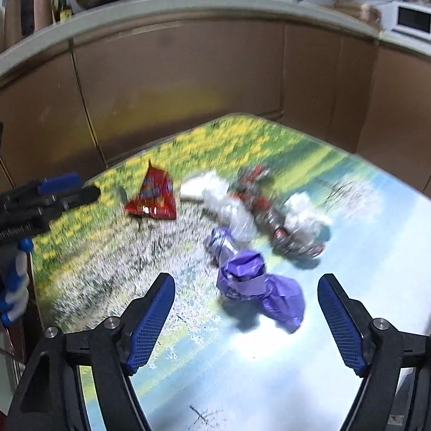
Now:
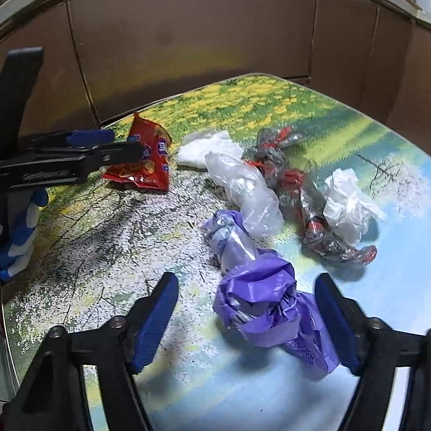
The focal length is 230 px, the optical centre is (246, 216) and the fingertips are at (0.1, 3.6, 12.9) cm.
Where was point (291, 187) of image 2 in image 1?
[262, 209]
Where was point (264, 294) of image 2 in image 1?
[246, 271]
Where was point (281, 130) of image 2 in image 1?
[256, 168]
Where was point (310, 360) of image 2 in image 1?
[284, 319]
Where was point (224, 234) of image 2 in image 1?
[220, 242]
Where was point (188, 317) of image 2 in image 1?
[199, 299]
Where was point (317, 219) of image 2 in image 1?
[281, 229]
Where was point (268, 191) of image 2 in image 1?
[247, 213]
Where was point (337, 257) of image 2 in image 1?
[296, 252]
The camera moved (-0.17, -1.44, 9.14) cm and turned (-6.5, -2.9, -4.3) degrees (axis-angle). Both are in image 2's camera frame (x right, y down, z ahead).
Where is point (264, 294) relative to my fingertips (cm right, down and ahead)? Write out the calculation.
In image 1: (246, 271)
Lens distortion: small
Corrected for the turn = (246, 271) rotated by (6.5, 2.9, 4.3) degrees = (254, 244)
Shift in y = 244 - 294 = -50 px
Pixels from centre = 244 - 216 = 28 px
Depth = (focal length * move down - pixels from centre * move ahead) / shift = (230 * (-1.44) - 28 * 9.14) / (-50) = (-331.2 - 255.92) / (-50) = -587.12 / (-50) = 11.7 cm
Right of the camera ~ 1.0 cm
Down from the camera ~ 4.1 cm
Offset = (right, down, depth) - fingertips = (1.0, 4.1, 11.7) - (0.1, 3.6, 12.9) = (0.9, 0.5, -1.2) cm
If I closed now, would that point be between the fingertips? yes
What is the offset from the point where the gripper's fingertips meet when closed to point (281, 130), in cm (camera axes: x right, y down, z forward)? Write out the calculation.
In image 1: (256, 168)
Lens distortion: too large to triangulate
Estimated depth ~ 25.8 cm
Right of the camera ~ 4.2 cm
Down from the camera ~ -10.2 cm
Offset = (right, down, depth) - fingertips = (4.2, -10.2, 25.8) - (0.1, 3.6, 12.9) = (4.1, -13.8, 12.9) cm
If I closed now, would that point be between the fingertips? no
